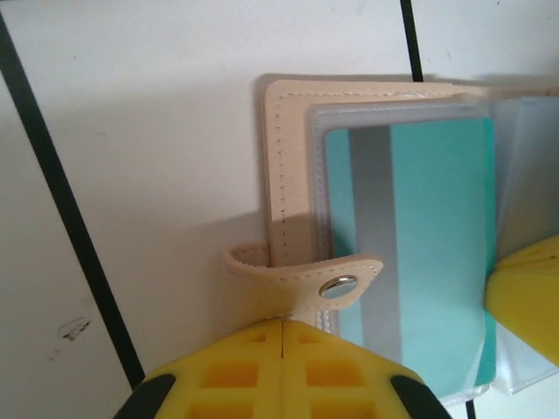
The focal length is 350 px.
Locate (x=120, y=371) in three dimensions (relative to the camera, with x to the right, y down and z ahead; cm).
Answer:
(-3.8, 3.8, 8.2)

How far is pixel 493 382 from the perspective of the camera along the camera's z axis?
12.2 centimetres

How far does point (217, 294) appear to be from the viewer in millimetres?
88

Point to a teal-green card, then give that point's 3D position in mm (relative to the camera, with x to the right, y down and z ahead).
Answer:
(432, 236), at (45, 7, 100)

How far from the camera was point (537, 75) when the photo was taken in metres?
0.120

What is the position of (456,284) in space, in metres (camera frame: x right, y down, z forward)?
(0.055, 0.022, 0.105)

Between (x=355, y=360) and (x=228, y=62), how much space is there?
0.072 m

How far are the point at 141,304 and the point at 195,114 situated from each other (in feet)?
0.153

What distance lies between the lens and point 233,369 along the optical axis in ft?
0.235

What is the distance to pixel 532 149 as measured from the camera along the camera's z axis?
11.3 cm

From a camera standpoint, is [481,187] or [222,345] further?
[481,187]

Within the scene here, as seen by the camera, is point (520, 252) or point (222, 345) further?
point (520, 252)

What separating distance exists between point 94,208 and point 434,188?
3.48 inches

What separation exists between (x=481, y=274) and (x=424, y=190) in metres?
0.035

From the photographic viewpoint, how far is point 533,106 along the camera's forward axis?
0.113 metres

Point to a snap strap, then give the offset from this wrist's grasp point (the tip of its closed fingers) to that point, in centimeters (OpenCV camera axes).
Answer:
(336, 281), offset (1.4, -1.6, -0.5)

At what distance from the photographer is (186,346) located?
8.7cm

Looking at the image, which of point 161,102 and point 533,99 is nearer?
point 161,102

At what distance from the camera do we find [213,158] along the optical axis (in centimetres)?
8.3
